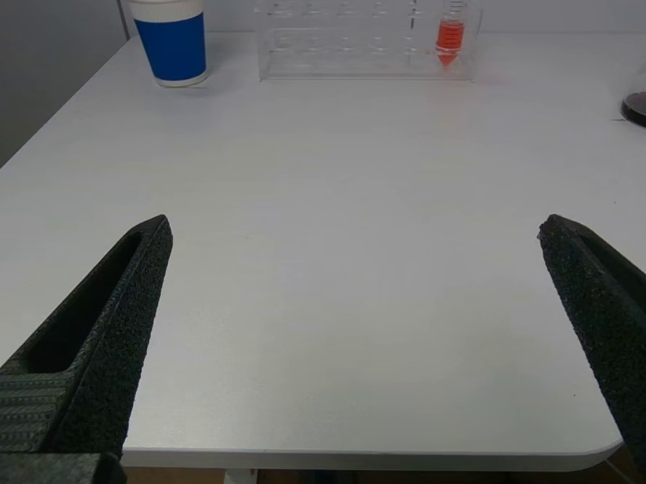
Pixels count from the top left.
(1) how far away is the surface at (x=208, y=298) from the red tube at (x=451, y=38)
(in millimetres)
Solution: 395 mm
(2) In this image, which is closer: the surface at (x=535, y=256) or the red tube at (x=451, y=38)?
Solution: the surface at (x=535, y=256)
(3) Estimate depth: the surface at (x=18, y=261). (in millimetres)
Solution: 305 mm
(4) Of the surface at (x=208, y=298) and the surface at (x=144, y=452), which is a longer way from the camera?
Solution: the surface at (x=208, y=298)
